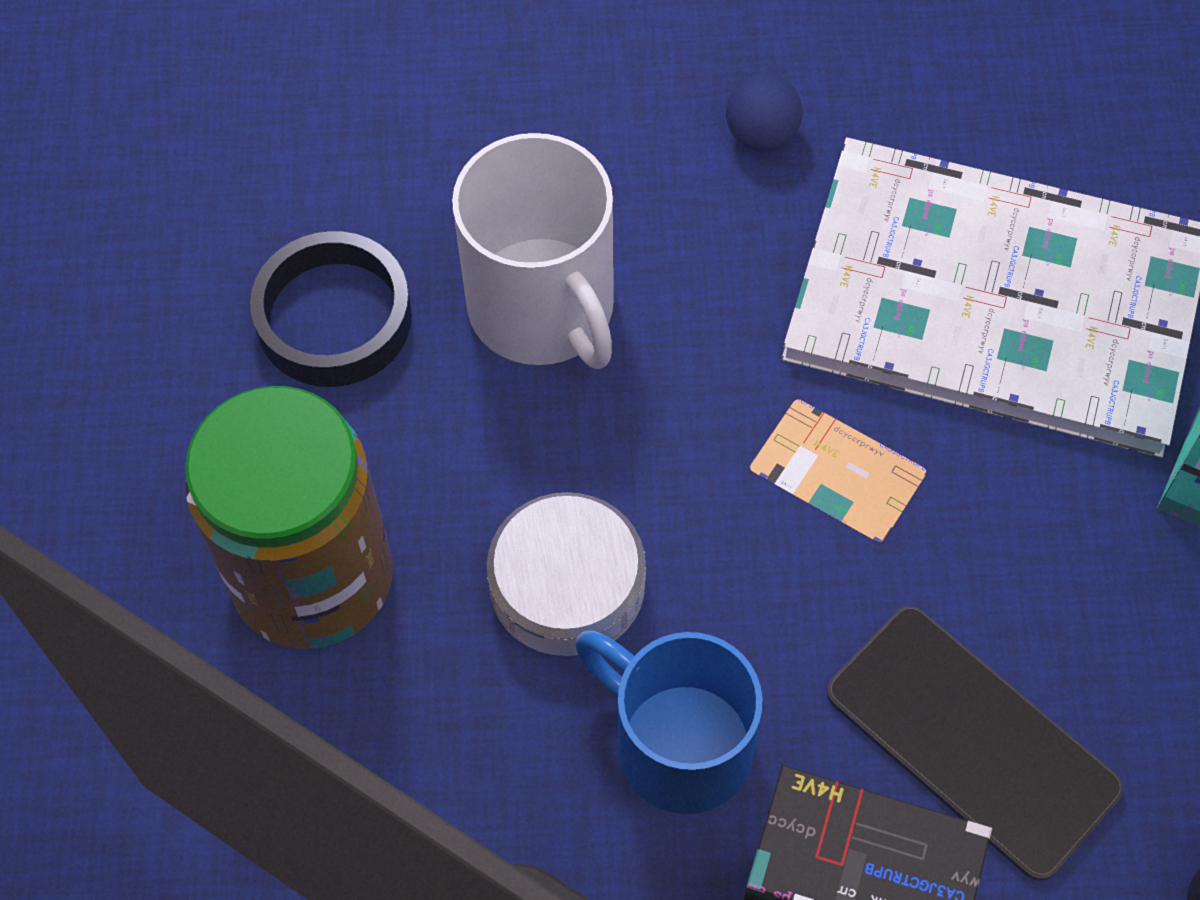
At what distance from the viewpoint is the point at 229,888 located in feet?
3.321

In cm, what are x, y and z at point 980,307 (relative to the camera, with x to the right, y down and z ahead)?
(22.0, -8.2, 114.2)

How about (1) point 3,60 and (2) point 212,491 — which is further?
(1) point 3,60

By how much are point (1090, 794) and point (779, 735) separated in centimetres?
16.3

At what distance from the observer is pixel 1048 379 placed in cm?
112.0

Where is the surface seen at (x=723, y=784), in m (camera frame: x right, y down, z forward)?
(0.062, 0.169, 0.996)

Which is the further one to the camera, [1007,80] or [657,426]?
[1007,80]

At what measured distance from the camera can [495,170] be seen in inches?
43.49

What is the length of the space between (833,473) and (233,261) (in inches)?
14.92

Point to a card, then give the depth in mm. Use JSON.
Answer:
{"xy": [838, 470], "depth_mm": 1113}

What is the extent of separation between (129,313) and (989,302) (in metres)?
0.504

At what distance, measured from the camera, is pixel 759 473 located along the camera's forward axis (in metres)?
1.113

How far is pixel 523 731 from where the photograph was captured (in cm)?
104.8

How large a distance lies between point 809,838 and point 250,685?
34.7cm

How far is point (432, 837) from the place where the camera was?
23.92 inches

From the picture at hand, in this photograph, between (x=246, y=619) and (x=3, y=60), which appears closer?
(x=246, y=619)

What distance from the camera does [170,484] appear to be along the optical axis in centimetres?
111.5

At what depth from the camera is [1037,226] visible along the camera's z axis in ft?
3.825
